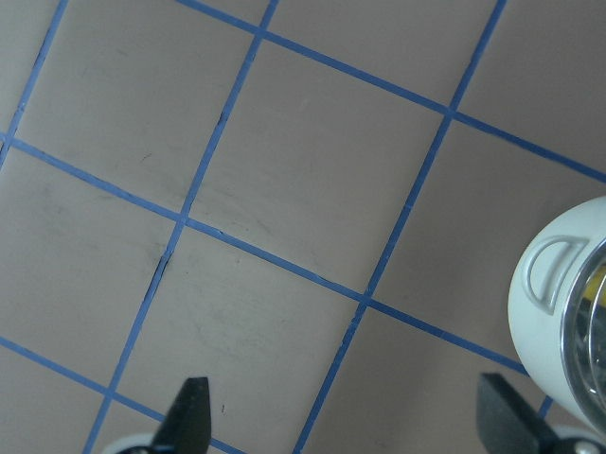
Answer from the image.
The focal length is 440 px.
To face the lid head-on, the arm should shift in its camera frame down.
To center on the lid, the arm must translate right.
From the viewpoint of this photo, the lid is 37.5 cm away.
